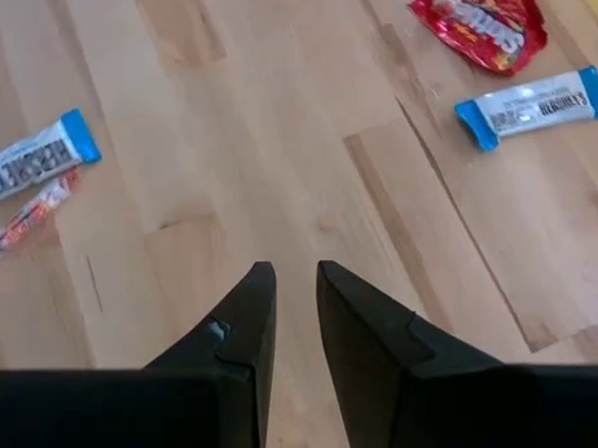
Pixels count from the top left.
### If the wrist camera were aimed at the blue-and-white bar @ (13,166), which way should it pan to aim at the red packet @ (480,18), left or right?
right

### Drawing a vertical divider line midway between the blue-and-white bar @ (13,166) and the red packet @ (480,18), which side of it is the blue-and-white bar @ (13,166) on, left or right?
left

